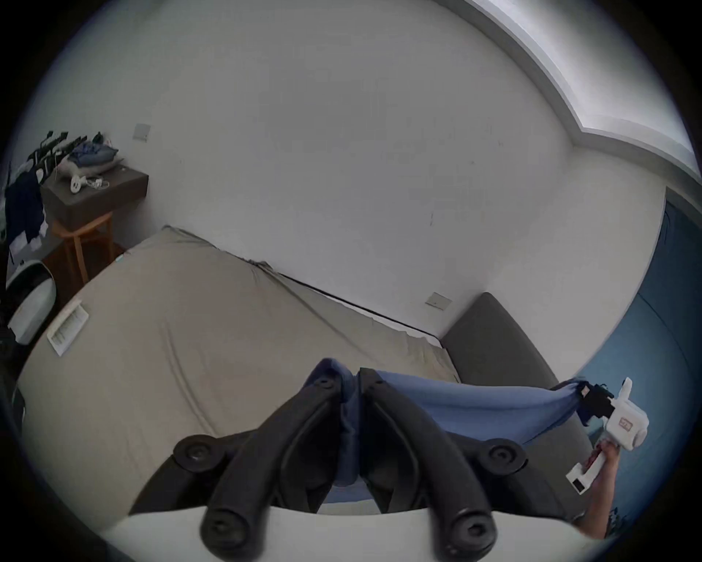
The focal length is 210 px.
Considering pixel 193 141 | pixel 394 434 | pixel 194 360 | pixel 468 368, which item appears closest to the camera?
pixel 394 434

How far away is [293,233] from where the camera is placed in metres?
1.011

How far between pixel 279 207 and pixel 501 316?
54.18 inches

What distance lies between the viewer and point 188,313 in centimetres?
62.2

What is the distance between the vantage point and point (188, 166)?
0.764 metres

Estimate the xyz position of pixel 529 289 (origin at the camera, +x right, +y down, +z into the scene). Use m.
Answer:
(1.392, 0.063, 1.240)

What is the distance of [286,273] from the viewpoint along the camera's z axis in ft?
3.711

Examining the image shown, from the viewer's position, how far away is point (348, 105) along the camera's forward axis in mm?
697

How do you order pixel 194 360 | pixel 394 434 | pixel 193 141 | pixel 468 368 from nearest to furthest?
1. pixel 394 434
2. pixel 194 360
3. pixel 193 141
4. pixel 468 368

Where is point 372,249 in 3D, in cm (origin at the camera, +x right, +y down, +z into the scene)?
(10.8, -16.9, 107.6)

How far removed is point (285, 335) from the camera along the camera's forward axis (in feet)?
2.661

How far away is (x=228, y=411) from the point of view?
1.507ft

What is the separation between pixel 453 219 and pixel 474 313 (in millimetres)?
667

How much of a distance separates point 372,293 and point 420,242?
0.402 metres

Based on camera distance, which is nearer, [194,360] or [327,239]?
[194,360]

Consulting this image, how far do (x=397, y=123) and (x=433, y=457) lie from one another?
1.051m

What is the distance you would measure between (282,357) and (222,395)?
27.1 cm

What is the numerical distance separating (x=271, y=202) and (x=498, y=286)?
4.950ft

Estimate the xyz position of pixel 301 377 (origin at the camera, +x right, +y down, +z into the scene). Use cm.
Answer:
(-18.0, 34.6, 69.3)

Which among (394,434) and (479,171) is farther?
(479,171)

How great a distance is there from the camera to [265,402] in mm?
546

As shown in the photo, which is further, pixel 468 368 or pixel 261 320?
pixel 468 368

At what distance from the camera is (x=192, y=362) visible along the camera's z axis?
1.657 feet
